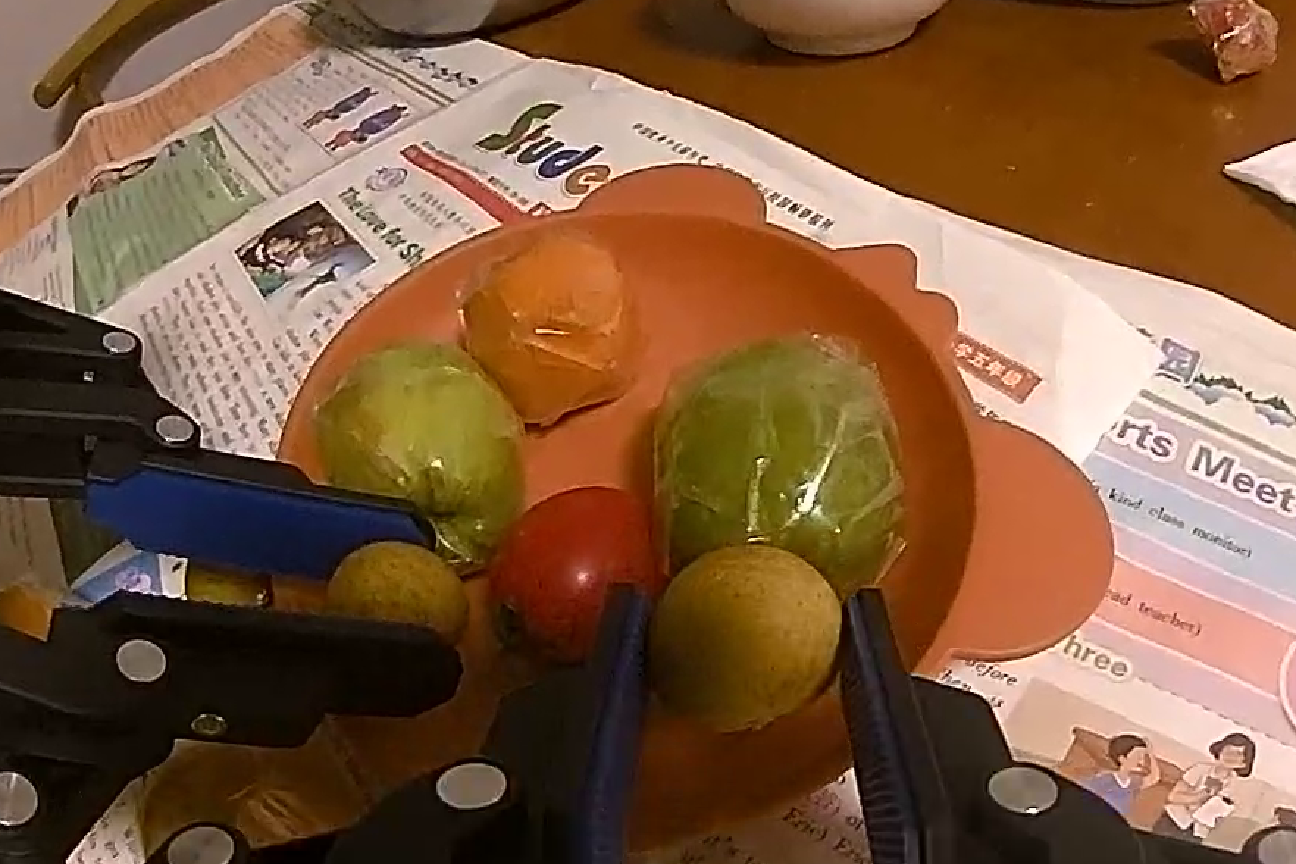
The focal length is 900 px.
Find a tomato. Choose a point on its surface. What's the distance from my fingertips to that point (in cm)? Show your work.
Where the fingertips would meet: at (751, 642), depth ≈ 12.9 cm
Tomato: at (587, 542), depth ≈ 14.9 cm
Ahead = object depth − fingertip depth = 14.9 − 12.9 = 2.0 cm
Right of the fingertips ≈ -2.8 cm
Down from the fingertips ≈ -1.1 cm
Total distance = √(ahead² + right² + down²) = √(2.0² + (-2.8)² + (-1.1)²) = 3.6 cm
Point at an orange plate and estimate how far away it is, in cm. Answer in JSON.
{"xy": [1002, 563], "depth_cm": 13.9}
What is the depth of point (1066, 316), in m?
0.202
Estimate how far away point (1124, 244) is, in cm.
23.2
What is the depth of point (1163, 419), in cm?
18.6
